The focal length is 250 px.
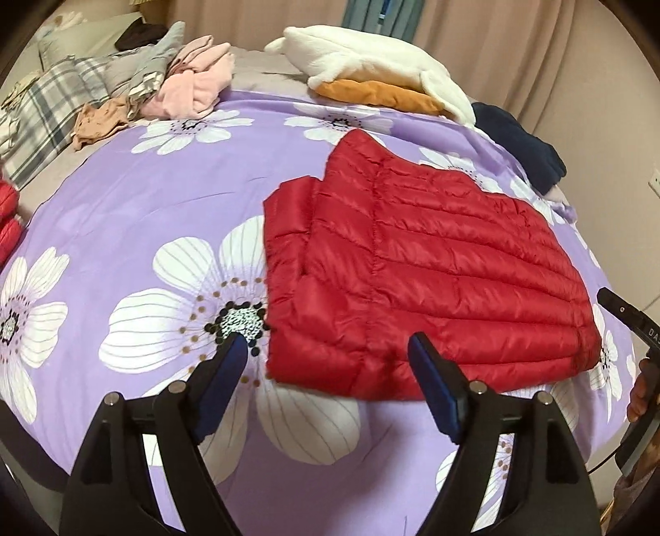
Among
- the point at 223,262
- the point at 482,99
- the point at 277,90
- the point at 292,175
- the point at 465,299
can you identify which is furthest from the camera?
the point at 482,99

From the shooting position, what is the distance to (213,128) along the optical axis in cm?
40.2

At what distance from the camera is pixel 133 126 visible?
39.3cm

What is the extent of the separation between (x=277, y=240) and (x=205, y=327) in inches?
3.50

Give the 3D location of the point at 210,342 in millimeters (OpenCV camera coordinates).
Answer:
(-90, 53, 173)

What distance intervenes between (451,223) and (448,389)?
164 mm

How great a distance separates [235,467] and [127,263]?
0.685 ft

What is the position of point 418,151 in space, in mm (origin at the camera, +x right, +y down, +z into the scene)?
(193, -266, 495)

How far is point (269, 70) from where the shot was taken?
53.0cm

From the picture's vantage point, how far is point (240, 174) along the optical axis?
0.315m

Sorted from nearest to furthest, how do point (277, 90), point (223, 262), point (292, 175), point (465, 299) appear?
1. point (465, 299)
2. point (223, 262)
3. point (292, 175)
4. point (277, 90)

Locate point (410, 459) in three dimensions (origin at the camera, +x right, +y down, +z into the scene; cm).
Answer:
(5.8, 13.5, 14.1)

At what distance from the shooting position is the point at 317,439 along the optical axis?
144 mm

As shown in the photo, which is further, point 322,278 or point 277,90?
point 277,90

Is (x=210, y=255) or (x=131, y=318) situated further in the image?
(x=210, y=255)

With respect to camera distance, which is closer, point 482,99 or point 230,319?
point 230,319

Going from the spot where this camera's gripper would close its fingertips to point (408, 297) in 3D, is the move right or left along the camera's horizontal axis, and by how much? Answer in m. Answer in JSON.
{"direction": "right", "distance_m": 0.050}

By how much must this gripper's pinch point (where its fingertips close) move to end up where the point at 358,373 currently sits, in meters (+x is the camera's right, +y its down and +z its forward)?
(0.017, 0.026, 0.012)

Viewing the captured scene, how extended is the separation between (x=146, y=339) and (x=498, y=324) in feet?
0.898

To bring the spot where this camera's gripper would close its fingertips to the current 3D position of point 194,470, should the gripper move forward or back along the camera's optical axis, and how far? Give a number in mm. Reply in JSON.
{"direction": "back", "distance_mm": 91}

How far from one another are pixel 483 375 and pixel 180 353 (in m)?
0.225

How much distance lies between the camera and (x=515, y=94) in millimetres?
909

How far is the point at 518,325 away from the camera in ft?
0.535

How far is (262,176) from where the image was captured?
320 millimetres

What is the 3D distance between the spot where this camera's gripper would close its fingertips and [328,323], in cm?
1.1

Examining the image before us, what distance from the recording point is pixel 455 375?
0.079 m

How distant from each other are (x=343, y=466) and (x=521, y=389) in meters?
0.188
